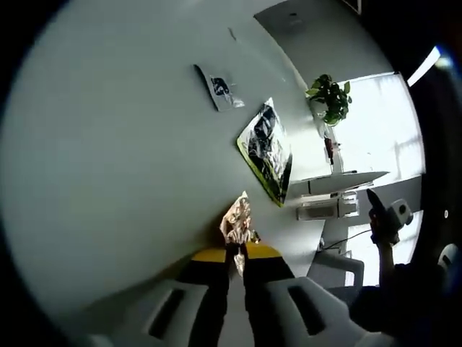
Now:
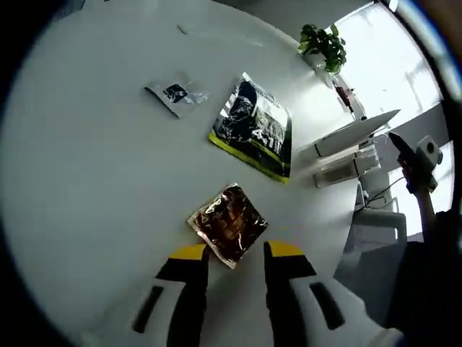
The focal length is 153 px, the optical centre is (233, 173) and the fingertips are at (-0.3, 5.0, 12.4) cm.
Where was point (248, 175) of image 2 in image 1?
[257, 190]
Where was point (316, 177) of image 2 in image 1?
[298, 210]
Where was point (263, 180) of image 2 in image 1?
[266, 199]
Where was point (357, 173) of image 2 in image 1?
[338, 215]
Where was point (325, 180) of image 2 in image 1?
[307, 214]
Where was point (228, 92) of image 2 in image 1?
[257, 109]
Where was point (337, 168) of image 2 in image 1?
[320, 206]
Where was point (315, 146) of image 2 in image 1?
[307, 183]
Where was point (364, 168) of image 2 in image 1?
[345, 212]
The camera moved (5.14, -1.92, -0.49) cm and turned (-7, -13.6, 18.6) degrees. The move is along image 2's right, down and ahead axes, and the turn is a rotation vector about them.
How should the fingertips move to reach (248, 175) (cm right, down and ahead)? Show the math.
Match in image 1: (257, 190)
Lens distortion: small
With the camera's turn undone = (257, 190) rotated by (7, 13.6, -18.6) degrees = (297, 157)
Disparity in x = 297 - 248 = 49 px
Pixels from centre = 297 - 233 = 64 px
Depth = (focal length · move right - pixels from centre · move ahead) / disparity = (153 · 5.14 - 64 · (-0.49)) / 49 = (786.42 - (-31.36)) / 49 = 817.78 / 49 = 16.7 cm
Right of the camera = (x - centre x) · depth / focal length = (248 - 233) · 16.7 / 153 = 1.6 cm
Down from the camera = (y - centre y) · depth / focal length = (175 - 173) · 16.7 / 153 = 0.2 cm
Offset = (right, down, depth) - fingertips = (1.6, 0.2, 16.7) - (-0.3, 5.0, 12.4) = (1.9, -4.8, 4.3) cm
If I closed now, would that point be between the fingertips? no
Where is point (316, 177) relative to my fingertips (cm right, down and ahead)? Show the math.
Match in image 1: (298, 210)
Lens distortion: noticeable, but triangulation still works here
With the camera's turn undone = (298, 210) rotated by (7, 13.6, -18.6) degrees = (352, 163)
Disparity in x = 352 - 316 = 36 px
Pixels from centre = 352 - 233 = 119 px
Depth = (focal length · move right - pixels from centre · move ahead) / disparity = (153 · 5.14 - 119 · (-0.49)) / 36 = (786.42 - (-58.31)) / 36 = 844.73 / 36 = 23.5 cm
Right of the camera ≈ 14.3 cm
Down from the camera ≈ 0.6 cm
Offset = (right, down, depth) - fingertips = (14.3, 0.6, 23.5) - (-0.3, 5.0, 12.4) = (14.6, -4.4, 11.1) cm
If I closed now, would that point be between the fingertips? no
